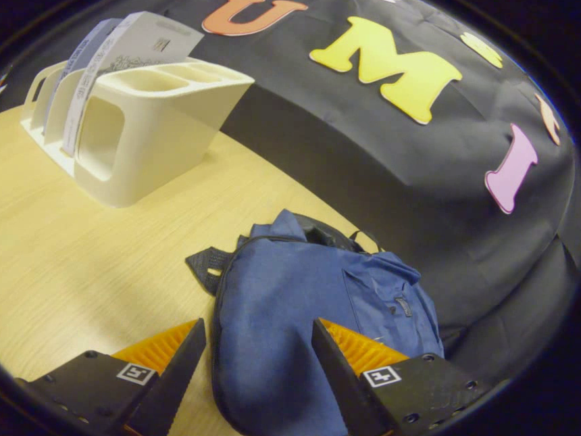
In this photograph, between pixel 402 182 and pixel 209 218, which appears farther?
pixel 402 182

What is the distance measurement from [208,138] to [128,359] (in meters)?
0.349

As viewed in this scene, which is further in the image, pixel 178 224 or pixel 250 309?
pixel 178 224

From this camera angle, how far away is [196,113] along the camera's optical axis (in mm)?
212

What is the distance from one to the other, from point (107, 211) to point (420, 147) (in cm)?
64.4

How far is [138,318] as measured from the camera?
13.2 centimetres

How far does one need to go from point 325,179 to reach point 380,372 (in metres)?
0.564

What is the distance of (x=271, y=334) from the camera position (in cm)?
15.6

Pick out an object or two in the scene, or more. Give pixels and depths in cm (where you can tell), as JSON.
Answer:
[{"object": "cream bookshelf", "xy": [146, 136], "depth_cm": 16.1}, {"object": "wooden table", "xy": [52, 264]}]

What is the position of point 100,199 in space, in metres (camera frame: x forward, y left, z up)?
(0.179, 0.205, 0.033)

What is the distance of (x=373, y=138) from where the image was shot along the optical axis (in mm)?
508

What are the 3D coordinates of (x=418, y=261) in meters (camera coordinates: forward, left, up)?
(0.603, -0.407, -0.135)

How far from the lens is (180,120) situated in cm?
19.2

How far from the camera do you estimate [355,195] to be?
59.0 centimetres

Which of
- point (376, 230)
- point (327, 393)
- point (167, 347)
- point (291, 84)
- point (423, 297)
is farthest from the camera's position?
point (376, 230)

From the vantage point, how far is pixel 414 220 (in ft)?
1.826

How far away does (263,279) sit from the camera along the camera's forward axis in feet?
0.657

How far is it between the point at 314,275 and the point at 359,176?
410mm
